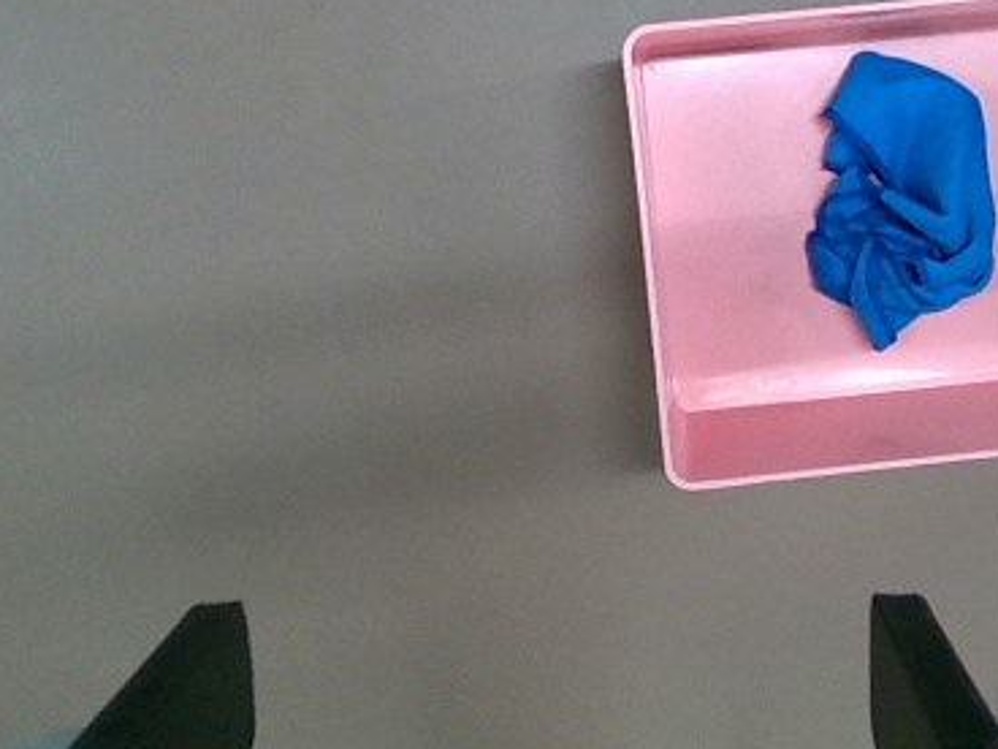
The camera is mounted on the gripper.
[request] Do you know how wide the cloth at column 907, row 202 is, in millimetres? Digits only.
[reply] 96
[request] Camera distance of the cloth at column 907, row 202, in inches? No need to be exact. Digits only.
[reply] 23
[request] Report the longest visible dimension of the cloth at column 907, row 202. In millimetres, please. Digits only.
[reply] 162
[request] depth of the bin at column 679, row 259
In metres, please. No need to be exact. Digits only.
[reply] 0.63
